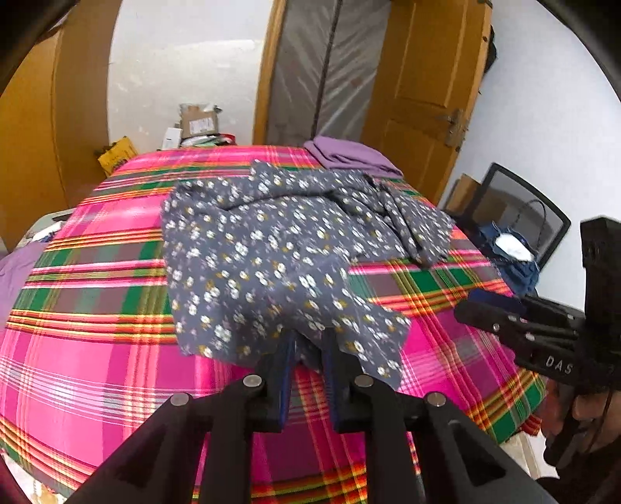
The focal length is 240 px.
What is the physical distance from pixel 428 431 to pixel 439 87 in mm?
1273

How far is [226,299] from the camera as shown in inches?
7.36

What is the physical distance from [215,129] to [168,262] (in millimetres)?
1217

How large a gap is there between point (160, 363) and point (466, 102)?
3.767ft

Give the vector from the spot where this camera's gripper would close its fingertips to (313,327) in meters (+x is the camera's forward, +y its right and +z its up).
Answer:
(0.031, 0.004, -0.004)

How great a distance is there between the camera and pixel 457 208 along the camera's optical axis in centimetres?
103.5

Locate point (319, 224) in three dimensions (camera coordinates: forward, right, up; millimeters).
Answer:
(279, 13, 57)

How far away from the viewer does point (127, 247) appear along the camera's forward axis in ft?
0.77

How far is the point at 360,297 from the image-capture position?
0.785 feet

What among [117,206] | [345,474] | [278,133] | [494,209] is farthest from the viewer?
[278,133]

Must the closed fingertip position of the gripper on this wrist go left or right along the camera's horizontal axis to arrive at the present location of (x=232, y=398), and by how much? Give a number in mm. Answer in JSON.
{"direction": "left", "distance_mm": 24}

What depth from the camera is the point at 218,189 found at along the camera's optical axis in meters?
0.28

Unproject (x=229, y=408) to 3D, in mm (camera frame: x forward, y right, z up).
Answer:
(61, -24, -41)

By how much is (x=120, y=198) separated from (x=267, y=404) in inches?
17.62

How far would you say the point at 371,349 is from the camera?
170 millimetres

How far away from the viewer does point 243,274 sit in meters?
0.22

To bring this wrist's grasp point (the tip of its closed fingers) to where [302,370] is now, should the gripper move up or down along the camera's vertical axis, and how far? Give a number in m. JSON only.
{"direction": "down", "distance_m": 0.042}

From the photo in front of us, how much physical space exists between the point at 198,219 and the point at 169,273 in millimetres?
66

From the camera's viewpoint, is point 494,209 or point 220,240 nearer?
point 220,240

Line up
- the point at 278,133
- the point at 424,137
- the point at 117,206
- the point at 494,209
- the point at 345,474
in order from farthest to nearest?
the point at 278,133
the point at 424,137
the point at 494,209
the point at 117,206
the point at 345,474

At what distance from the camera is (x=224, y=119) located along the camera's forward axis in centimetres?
111.3

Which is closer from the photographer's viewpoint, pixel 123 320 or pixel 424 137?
pixel 123 320

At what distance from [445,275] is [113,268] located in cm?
42.9

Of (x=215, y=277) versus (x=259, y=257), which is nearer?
(x=215, y=277)

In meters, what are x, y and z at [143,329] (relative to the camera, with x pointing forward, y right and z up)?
(0.169, -0.145, -0.051)

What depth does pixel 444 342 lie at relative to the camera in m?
0.21

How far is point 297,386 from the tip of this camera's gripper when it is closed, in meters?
0.06
